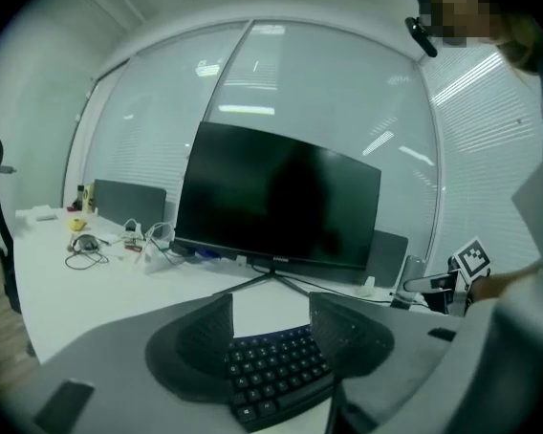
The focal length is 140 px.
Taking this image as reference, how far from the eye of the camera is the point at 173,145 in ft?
1.962

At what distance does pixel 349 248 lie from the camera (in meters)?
0.411

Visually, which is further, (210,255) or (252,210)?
(210,255)

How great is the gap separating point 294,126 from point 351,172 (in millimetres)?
327

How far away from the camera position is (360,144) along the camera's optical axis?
1.769 ft

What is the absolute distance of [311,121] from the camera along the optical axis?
554 mm

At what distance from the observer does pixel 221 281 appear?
15.60 inches

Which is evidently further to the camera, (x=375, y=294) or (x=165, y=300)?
(x=375, y=294)

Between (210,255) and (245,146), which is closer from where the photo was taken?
(245,146)

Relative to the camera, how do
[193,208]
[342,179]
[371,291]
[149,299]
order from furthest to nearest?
1. [371,291]
2. [342,179]
3. [193,208]
4. [149,299]

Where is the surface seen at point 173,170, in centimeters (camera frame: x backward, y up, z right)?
(-60.1, 22.4, -46.4)

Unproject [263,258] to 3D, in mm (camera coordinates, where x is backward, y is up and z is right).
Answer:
(-379, -112, -22)

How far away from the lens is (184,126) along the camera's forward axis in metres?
0.591

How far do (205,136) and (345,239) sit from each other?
506 mm

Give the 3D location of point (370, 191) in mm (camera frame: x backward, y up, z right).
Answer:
(-419, 87, 327)

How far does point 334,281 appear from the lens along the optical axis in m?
0.523

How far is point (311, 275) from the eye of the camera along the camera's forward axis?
53.0 cm

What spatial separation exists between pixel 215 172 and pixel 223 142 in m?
0.085

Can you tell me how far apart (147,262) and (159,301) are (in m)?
0.134

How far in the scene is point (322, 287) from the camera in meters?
0.464

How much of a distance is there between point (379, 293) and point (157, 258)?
790mm

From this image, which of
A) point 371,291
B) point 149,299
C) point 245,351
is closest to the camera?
point 245,351

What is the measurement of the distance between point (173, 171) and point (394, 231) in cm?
106.6
